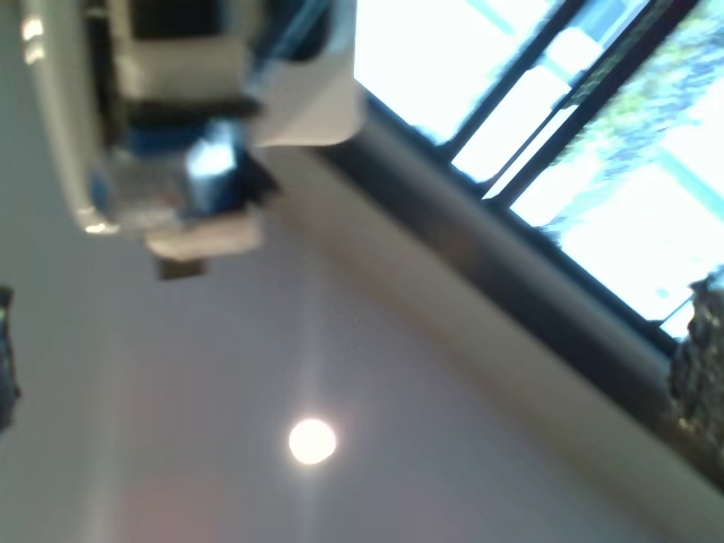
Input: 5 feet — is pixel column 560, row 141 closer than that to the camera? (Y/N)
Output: N
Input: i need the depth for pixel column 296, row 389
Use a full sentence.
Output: Pixel column 296, row 389 has a depth from the camera of 6 feet.
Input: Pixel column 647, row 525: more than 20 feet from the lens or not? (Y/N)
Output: N
